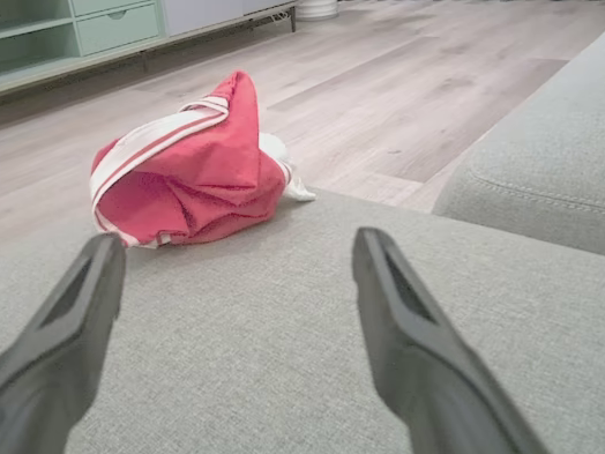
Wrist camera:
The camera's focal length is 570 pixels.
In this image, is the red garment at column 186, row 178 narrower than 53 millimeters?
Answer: no
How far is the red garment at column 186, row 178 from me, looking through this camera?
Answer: approximately 16.4 inches
